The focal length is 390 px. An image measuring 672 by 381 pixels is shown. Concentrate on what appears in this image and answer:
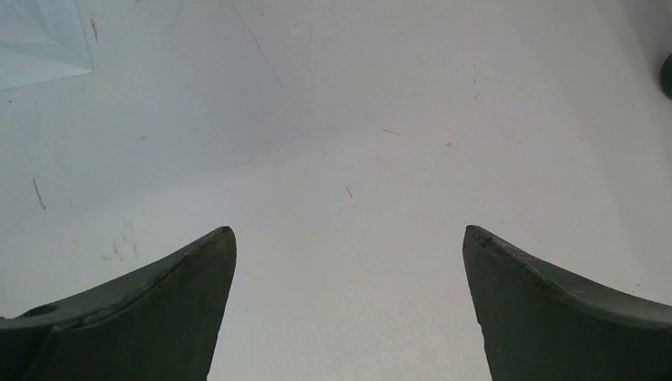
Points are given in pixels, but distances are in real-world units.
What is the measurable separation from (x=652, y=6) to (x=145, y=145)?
54.5 cm

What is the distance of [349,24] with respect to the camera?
1.185 feet

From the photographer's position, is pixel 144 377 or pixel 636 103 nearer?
pixel 144 377

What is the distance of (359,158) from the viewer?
34.5 centimetres

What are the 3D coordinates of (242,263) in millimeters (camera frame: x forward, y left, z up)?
(320, 75, -59)

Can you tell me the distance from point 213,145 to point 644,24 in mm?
473

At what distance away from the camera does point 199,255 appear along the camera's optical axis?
11.6 cm

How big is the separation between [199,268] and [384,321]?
0.246 meters

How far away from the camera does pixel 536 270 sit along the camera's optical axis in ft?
0.312

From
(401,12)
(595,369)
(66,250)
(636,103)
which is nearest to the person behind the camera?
(595,369)

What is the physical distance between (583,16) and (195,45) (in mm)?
395

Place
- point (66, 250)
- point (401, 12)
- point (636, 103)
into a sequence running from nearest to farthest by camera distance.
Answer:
1. point (66, 250)
2. point (401, 12)
3. point (636, 103)

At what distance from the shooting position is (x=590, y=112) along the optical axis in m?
0.386

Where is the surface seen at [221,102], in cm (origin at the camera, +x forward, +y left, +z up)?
(33.5, 9.7, 7.5)

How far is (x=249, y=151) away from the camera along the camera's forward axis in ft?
1.091

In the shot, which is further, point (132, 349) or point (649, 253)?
point (649, 253)

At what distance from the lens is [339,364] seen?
0.320 meters

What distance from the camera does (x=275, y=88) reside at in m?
0.343

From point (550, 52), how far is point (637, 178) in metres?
0.157

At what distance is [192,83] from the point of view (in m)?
0.334

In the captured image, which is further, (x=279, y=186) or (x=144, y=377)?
(x=279, y=186)

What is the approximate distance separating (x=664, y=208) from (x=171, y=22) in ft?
1.670

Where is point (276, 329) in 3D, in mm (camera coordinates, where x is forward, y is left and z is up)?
(317, 48, -112)
